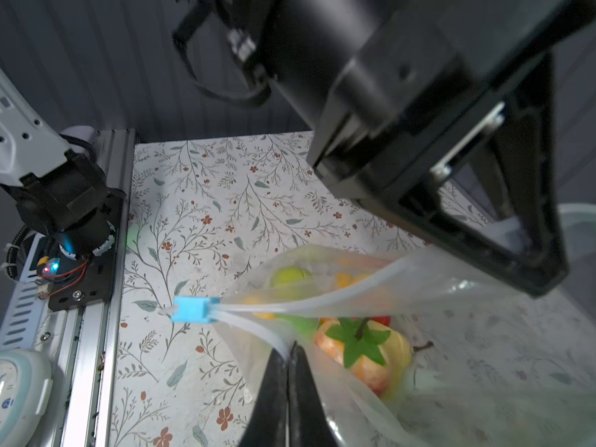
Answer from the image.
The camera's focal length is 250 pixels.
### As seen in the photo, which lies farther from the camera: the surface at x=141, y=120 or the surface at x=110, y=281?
surface at x=141, y=120

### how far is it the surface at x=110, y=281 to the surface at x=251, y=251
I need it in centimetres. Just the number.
20.4

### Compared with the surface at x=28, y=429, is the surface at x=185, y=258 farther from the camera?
Yep.

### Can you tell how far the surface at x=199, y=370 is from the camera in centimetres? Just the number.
30.6

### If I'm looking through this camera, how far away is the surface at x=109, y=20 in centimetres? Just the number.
43.3

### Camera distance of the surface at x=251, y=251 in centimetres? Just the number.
42.2

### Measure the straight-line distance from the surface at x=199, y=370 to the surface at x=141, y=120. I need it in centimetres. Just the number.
53.6

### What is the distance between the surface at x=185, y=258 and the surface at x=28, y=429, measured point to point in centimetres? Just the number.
22.2

